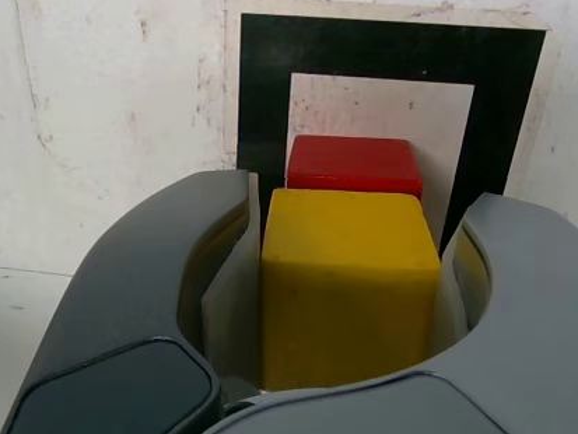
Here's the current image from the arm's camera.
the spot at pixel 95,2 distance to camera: 19 centimeters
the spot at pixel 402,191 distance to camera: 17 centimeters
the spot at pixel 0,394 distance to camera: 27 centimeters
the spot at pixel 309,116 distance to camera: 20 centimeters
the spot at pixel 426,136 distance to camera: 20 centimeters
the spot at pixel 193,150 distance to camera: 21 centimeters
